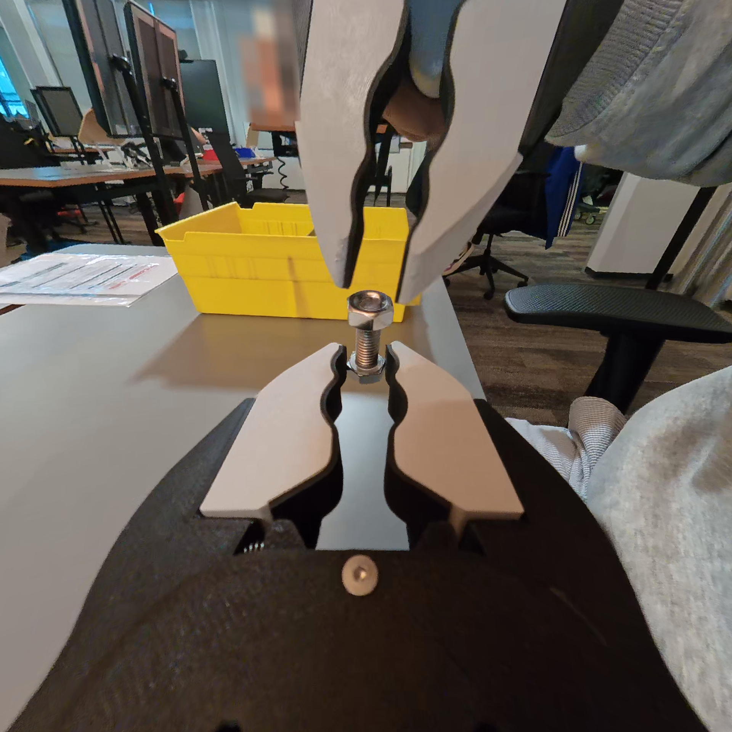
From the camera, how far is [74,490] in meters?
0.20

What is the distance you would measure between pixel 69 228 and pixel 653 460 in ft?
17.50

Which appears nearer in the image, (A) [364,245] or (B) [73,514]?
(B) [73,514]

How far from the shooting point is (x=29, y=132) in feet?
9.47

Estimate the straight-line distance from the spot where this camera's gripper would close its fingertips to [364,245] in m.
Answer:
0.21

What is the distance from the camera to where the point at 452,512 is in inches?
2.50

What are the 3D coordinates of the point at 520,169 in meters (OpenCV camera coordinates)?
(1.009, -1.286, 2.005)

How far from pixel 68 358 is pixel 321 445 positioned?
37.9cm

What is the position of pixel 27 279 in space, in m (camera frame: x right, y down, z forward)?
(-0.537, -0.137, 0.487)

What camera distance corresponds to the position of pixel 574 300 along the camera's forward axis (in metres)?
0.36

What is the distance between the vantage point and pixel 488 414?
0.289ft

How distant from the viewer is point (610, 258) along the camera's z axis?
247.3cm

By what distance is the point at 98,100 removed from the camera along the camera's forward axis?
0.75 metres

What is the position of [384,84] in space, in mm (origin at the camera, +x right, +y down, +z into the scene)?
(6, -87, 94)

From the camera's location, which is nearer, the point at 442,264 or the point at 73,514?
the point at 442,264

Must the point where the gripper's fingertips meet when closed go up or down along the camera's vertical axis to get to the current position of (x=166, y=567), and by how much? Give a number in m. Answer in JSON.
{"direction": "down", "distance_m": 0.045}

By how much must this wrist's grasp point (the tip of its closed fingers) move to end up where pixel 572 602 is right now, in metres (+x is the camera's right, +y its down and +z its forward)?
(0.035, 0.048, -0.094)

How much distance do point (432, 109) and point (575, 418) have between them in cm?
33.0

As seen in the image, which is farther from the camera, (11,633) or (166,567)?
(11,633)

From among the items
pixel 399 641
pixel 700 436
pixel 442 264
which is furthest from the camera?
pixel 700 436

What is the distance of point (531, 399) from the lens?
54.40 inches

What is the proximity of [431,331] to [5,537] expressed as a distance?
376mm

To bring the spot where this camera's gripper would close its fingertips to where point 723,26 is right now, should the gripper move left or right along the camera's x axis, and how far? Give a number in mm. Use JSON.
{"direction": "right", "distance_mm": 175}

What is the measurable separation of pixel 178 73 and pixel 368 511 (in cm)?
164.7

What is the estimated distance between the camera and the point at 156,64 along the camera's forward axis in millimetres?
1017

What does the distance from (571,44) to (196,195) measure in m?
3.47

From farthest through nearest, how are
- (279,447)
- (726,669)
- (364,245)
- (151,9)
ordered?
(151,9) > (364,245) > (726,669) > (279,447)
